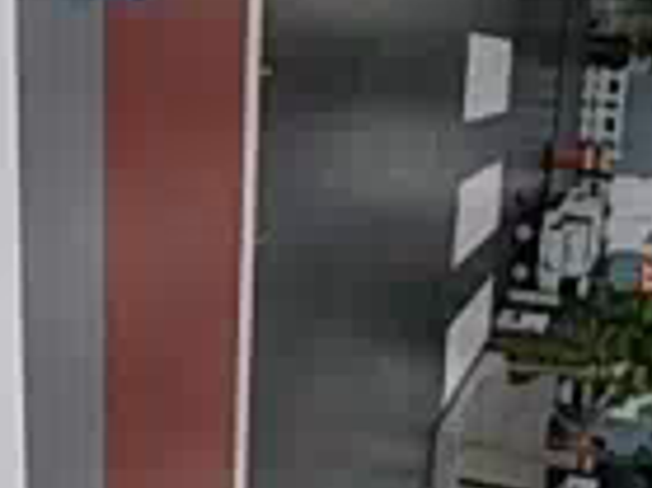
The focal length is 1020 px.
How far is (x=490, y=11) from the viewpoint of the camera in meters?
7.111

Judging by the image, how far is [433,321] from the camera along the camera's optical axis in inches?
245.14

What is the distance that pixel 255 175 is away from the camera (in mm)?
3203

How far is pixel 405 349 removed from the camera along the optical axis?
18.424 feet

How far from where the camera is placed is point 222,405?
3095 millimetres

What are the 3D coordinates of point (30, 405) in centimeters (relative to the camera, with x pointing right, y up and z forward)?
(-61.6, -33.7, 204.3)

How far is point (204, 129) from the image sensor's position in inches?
108.88

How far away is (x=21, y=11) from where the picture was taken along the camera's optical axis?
6.173 feet

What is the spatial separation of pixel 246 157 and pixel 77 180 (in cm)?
99.2

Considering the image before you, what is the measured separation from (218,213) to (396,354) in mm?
2631

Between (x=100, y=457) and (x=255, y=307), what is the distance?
1054mm

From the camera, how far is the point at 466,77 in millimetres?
6594

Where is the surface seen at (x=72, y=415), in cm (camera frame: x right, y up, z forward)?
(-56.9, -38.3, 221.1)

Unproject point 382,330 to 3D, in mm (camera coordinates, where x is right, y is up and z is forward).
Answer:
(252, -425, 5016)

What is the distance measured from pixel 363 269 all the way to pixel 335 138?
0.800 meters

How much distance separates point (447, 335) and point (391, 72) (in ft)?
8.082

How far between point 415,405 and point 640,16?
951.1 cm

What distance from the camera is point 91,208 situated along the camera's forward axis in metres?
2.215
